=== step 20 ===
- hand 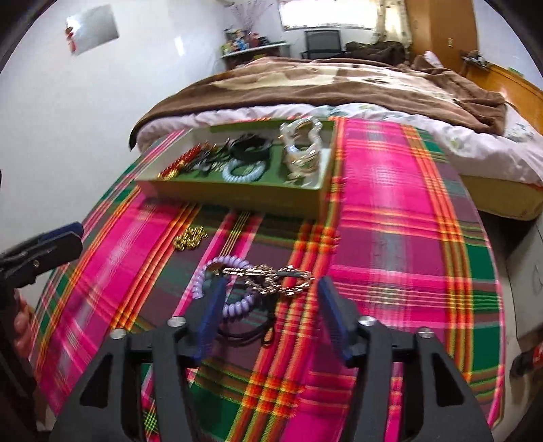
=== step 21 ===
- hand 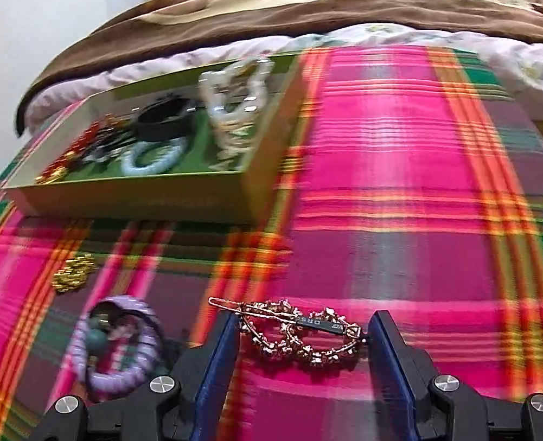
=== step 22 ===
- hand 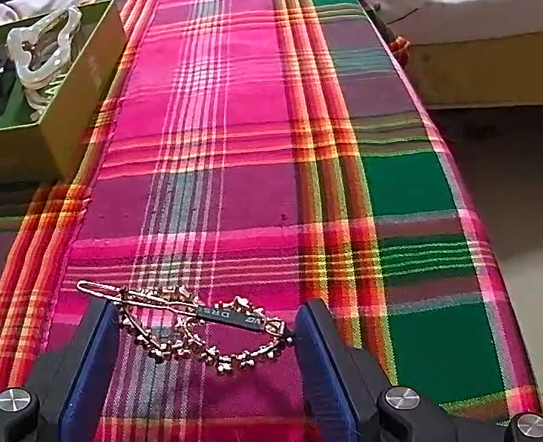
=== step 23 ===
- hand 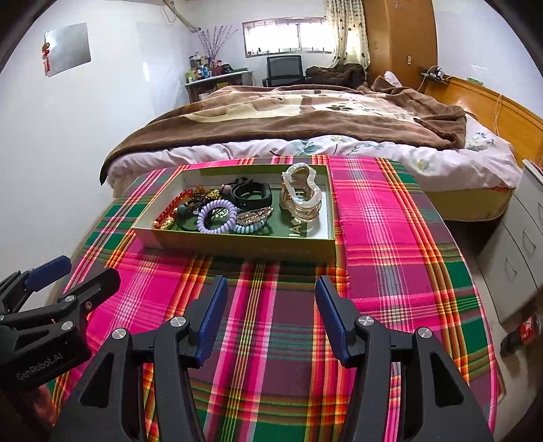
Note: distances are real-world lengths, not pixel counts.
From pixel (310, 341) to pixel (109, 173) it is 905 millimeters.
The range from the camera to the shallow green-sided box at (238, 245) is 207 millimeters.
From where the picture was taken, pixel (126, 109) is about 1200 millimeters away.
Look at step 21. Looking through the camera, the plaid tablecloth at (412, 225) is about 150 millimeters away.
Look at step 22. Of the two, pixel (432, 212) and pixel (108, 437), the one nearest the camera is pixel (108, 437).
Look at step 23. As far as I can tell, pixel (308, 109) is 857 millimeters from the camera.
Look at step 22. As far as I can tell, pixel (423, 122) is 218 millimeters from the camera.
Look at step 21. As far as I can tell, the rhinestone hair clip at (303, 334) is 126 millimeters from the camera.
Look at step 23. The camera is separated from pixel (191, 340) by 69 millimeters.
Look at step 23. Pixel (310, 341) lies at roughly 151 millimeters from the camera.
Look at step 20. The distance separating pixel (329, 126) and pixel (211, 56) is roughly 2388 millimeters.
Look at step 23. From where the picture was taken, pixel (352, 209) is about 261 millimeters away.
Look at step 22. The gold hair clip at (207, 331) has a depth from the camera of 137 millimeters.
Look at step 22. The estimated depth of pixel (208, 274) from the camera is 170 millimeters.
